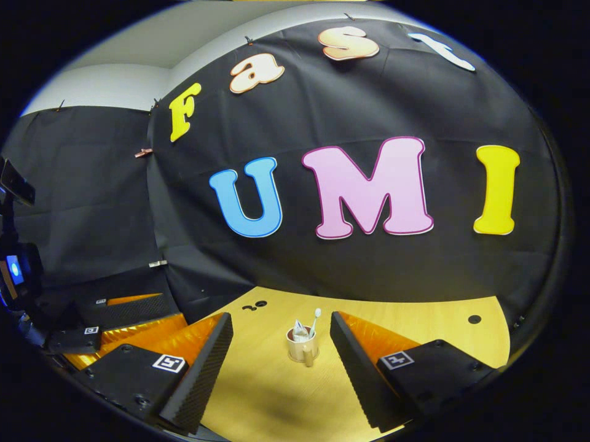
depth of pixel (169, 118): 0.736 meters
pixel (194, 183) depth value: 0.791 meters
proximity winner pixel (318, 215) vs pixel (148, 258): pixel (318, 215)
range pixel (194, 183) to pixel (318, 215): 0.575 meters
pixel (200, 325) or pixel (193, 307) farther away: pixel (193, 307)
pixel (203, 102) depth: 0.636 meters
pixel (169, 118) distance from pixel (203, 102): 0.271 meters
